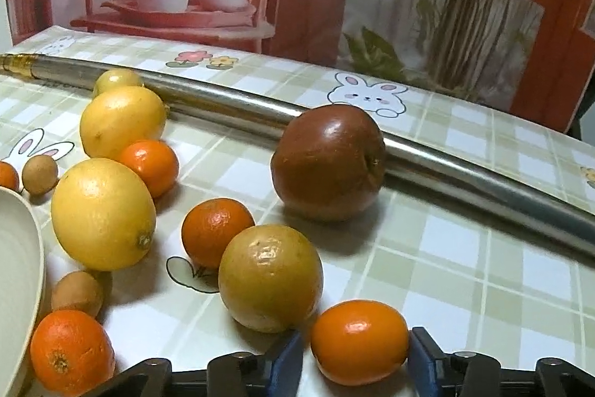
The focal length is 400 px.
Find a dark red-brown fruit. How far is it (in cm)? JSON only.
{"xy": [326, 164], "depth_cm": 18.7}
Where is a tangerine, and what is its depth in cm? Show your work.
Position in the image: (359, 338)
Opposite edges: (313, 353), (407, 330)
Span in the image = √((407 - 313)² + (353 - 330)²) = 97 px
Physical span ≈ 3.7 cm
Distance from the camera = focal length · physical span / span in the image = 400 · 3.7 / 97 = 15.3 cm
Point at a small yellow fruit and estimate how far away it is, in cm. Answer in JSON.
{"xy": [101, 205], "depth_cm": 15.0}
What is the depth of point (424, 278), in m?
0.208
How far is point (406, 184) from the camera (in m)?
0.259
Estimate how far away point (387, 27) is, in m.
0.519
